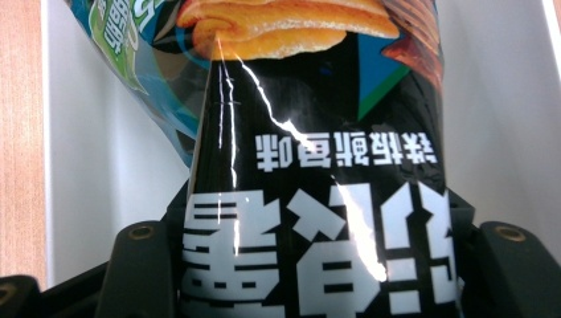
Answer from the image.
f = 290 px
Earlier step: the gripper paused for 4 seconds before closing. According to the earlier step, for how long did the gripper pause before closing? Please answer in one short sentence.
The gripper paused for 4 seconds before closing.

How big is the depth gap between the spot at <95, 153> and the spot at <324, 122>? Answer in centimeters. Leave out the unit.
8.6

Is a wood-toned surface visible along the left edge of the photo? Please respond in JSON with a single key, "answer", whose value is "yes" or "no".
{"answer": "yes"}

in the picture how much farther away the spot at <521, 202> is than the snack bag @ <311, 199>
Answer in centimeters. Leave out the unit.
6.3

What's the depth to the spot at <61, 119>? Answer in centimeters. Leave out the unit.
13.2

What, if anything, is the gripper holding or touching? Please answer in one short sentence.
The gripper is holding a shiny snack bag with white Chinese characters on a black background.

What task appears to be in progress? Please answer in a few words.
Picking up or placing a packaged snack

